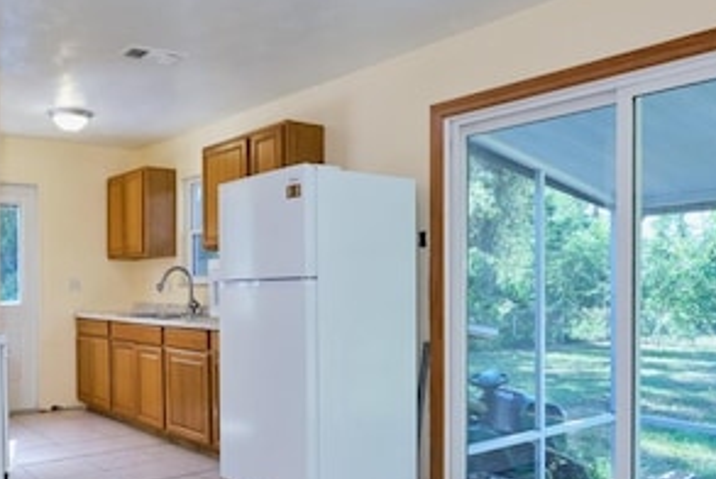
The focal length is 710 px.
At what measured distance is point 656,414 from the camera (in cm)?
327

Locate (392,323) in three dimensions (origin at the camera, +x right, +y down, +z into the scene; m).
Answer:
(0.16, 0.45, 3.76)

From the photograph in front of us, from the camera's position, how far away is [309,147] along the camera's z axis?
4.53 m

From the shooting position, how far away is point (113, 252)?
250 inches

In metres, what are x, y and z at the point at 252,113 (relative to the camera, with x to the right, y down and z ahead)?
(-0.80, -0.91, 5.27)

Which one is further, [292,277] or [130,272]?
[130,272]

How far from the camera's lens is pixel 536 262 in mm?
3864

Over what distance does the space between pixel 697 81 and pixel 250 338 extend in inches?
89.3

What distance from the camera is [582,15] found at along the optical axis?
3.51m

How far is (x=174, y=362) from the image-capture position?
475cm

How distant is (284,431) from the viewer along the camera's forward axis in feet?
11.3

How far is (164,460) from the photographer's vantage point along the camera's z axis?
438cm

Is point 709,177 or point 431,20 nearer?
point 709,177

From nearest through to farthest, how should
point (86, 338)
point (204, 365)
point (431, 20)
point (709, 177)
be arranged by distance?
point (709, 177) → point (431, 20) → point (204, 365) → point (86, 338)

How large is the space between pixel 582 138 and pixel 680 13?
26.9 inches

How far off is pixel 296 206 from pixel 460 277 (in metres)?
1.04

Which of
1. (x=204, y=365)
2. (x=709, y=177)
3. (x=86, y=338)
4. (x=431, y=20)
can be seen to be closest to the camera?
(x=709, y=177)

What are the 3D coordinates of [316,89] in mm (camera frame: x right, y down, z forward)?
(-303, -962, 4764)

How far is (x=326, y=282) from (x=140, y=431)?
2.70 meters

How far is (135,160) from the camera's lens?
6.54 m

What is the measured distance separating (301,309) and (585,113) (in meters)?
1.62

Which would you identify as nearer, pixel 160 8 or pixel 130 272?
pixel 160 8

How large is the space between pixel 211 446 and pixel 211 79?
236 cm
